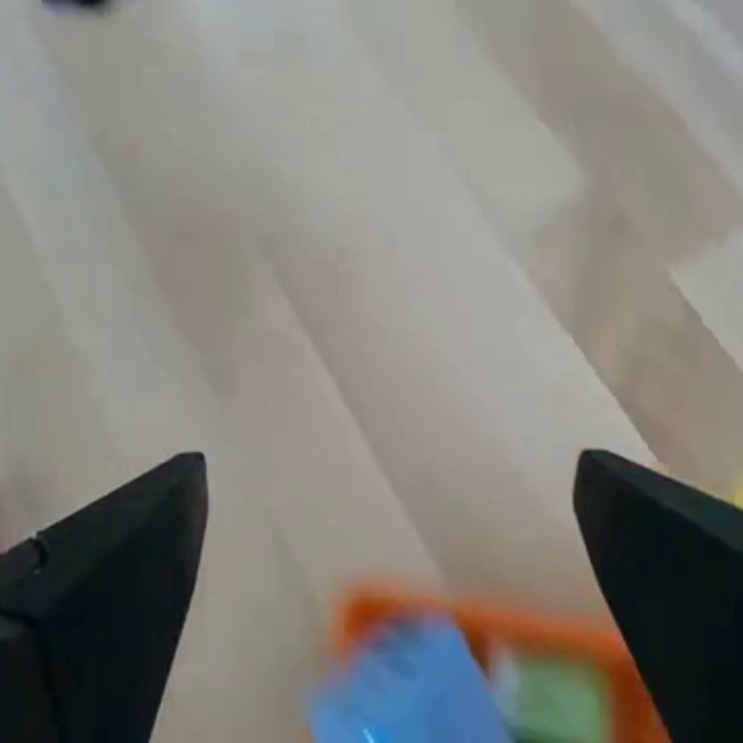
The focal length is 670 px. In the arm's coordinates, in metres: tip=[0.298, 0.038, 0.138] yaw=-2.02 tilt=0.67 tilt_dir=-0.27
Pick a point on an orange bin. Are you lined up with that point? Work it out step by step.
Orange bin: at (376, 605)
Going straight down, the gripper lands at: (419, 535)
Gap right in the picture ≈ -0.012 m
Gap up in the picture ≈ -0.024 m
Picture right, in the arm's axes = (cos(yaw), sin(yaw)) = (cos(-2.02), sin(-2.02)) = (-0.434, -0.901)
Picture up, in the arm's axes = (-sin(yaw), cos(yaw)) = (0.901, -0.434)
Move = gap right × picture right + gap up × picture up = -0.012 × (-0.434, -0.901) + (-0.024) × (0.901, -0.434) = (-0.016, 0.021) m
Target = tip + move = (0.298, 0.038) + (-0.016, 0.021) = (0.282, 0.059) m
Distance to move = √((-0.016)² + 0.021²) = 0.026 m
Lined up (within 0.02 m)? 0.026 ≥ 0.02, so no
